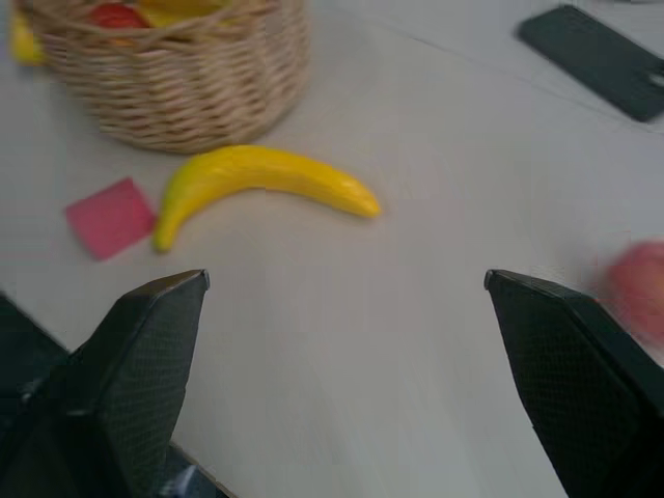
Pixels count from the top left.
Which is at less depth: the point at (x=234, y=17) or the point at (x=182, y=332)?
The point at (x=182, y=332)
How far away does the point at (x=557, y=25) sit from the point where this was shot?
42.1 centimetres
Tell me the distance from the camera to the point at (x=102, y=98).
28.1 centimetres
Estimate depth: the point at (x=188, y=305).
9.1 centimetres
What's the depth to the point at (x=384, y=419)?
23.2 centimetres
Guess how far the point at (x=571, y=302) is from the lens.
7.2 centimetres
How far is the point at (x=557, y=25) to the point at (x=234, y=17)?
35.1 centimetres
